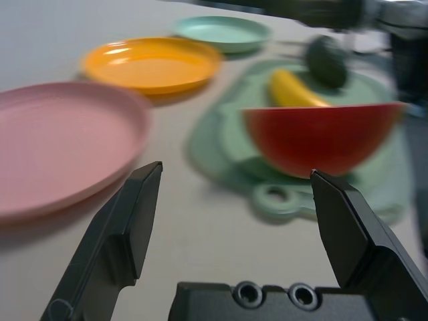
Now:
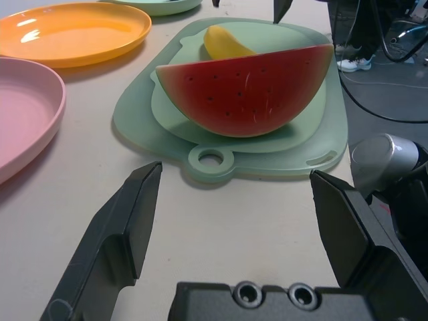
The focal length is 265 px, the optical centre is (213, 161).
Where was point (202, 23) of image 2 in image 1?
[265, 64]
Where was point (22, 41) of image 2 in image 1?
[110, 66]
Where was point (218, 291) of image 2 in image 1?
on the gripper
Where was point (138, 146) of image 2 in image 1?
[207, 174]
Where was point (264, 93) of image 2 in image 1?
[335, 141]
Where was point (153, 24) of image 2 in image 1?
[219, 61]
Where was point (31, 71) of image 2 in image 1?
[120, 96]
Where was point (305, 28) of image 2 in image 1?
[365, 76]
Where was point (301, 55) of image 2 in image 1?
[376, 110]
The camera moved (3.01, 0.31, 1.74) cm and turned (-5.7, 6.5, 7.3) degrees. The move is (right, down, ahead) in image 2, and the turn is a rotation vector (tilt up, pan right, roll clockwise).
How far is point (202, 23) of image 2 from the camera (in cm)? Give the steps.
In image 1: (265, 64)
Lens distortion: small
Corrected for the turn = (265, 64) rotated by (5.7, -6.5, -7.3) degrees = (221, 30)
Disparity in x = 221 − 202 = 19 px
Pixels from centre = 221 − 213 = 8 px
Depth = (focal length × move right − pixels from centre × move ahead) ÷ disparity = (265 × 3.01 − 8 × 1.74) ÷ 19 = (797.65 − 13.92) ÷ 19 = 783.73 ÷ 19 = 41.2 cm
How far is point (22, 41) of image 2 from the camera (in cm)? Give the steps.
In image 1: (110, 66)
Lens distortion: small
Corrected for the turn = (110, 66) rotated by (5.7, -6.5, -7.3) degrees = (54, 46)
Disparity in x = 54 − 22 = 32 px
Pixels from centre = 54 − 213 = -159 px
Depth = (focal length × move right − pixels from centre × move ahead) ÷ disparity = (265 × 3.01 − (-159) × 1.74) ÷ 32 = (797.65 − (-276.66)) ÷ 32 = 1074.31 ÷ 32 = 33.6 cm
